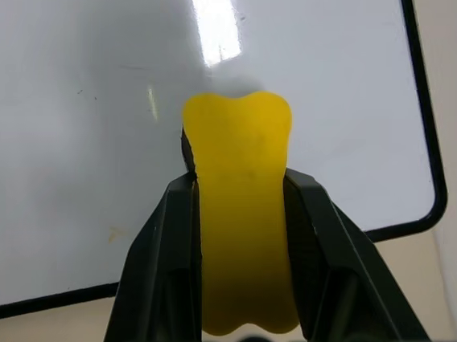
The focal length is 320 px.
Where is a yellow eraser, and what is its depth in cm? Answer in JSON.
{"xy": [237, 136], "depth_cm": 8.8}
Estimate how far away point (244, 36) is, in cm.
11.2
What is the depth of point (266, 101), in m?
0.091
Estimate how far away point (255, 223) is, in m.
0.083
